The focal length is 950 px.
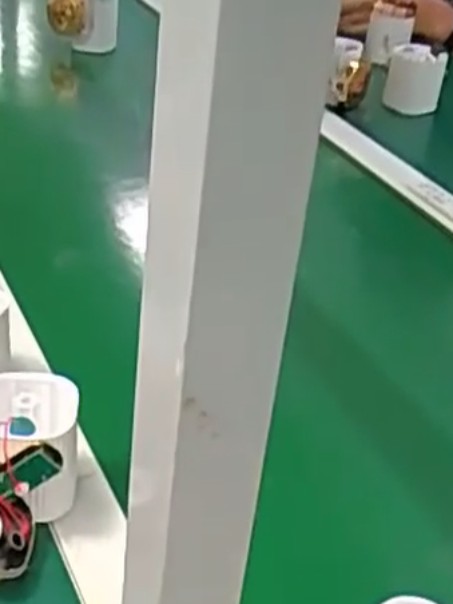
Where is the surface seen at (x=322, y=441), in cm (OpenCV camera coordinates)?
(6.1, 9.0, 61.5)

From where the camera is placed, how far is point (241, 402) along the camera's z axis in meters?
0.321

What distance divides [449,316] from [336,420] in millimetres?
221

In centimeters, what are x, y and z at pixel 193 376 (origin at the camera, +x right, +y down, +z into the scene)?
(-1.1, 2.5, 31.3)

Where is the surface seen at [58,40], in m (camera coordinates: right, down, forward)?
(-0.237, -0.366, 1.323)

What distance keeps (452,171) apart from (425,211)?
19.5cm

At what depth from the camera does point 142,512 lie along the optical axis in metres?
0.501

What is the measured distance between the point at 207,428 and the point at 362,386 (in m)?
0.371

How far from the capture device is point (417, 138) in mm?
1153

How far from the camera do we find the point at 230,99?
271 millimetres

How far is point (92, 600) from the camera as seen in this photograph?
1.551 feet

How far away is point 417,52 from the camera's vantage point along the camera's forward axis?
44.74 inches

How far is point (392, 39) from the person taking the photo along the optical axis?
127.8 centimetres

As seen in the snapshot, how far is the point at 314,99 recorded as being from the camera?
0.286 metres

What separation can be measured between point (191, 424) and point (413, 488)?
0.336 m

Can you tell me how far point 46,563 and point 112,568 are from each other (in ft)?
0.116

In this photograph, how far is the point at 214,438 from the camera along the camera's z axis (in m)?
0.324
